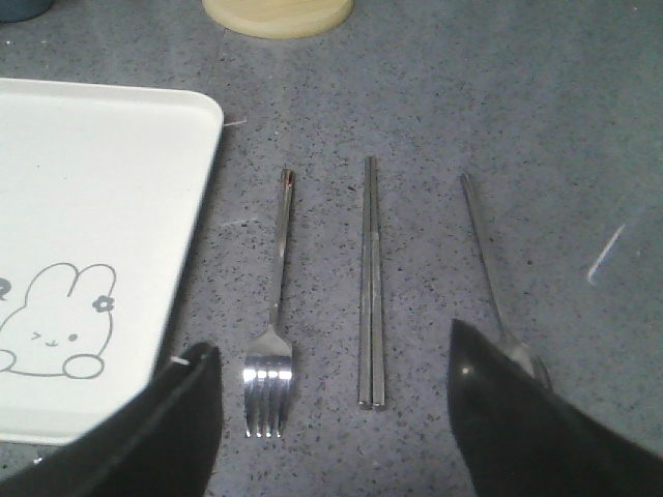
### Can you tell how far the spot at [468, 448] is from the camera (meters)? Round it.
0.11m.

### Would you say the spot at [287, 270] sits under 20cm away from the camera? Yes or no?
No.

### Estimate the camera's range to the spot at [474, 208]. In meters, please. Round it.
0.35m.

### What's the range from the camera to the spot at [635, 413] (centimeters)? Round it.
26cm.

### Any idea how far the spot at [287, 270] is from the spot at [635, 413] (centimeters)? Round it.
20cm.

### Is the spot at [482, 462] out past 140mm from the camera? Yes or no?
No.

